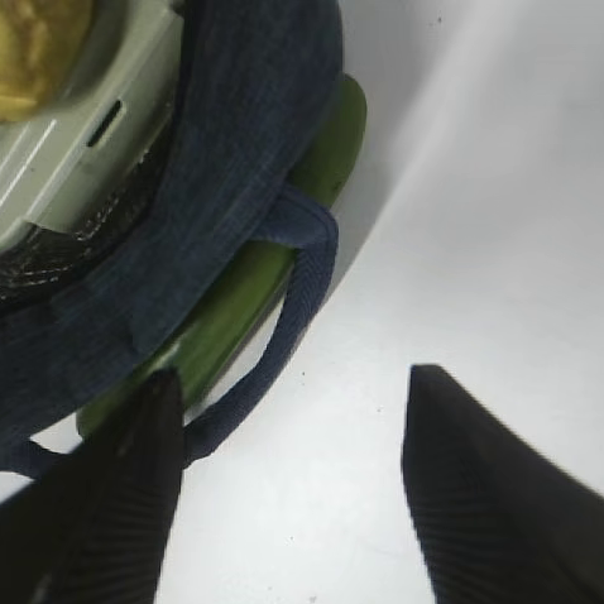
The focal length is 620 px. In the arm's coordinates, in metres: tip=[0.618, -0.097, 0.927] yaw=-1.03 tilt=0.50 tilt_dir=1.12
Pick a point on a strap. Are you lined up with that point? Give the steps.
Strap: pixel (295, 292)
Where the gripper would land: (380, 335)
Offset right in the picture ≈ -0.031 m
Offset up in the picture ≈ 0.018 m
Picture right, in the arm's axes = (cos(yaw), sin(yaw)) = (cos(-1.03), sin(-1.03)) = (0.515, -0.857)
Picture up, in the arm's axes = (-sin(yaw), cos(yaw)) = (0.857, 0.515)
Move = offset right × picture right + offset up × picture up = -0.031 × (0.515, -0.857) + 0.018 × (0.857, 0.515) = (-0.001, 0.036) m
New position = tip + move = (0.618, -0.097) + (-0.001, 0.036) = (0.617, -0.061) m
Length of the move = √((-0.001)² + 0.036²) = 0.036 m
Lined up (within 0.02 m)? 0.036 ≥ 0.02, so no
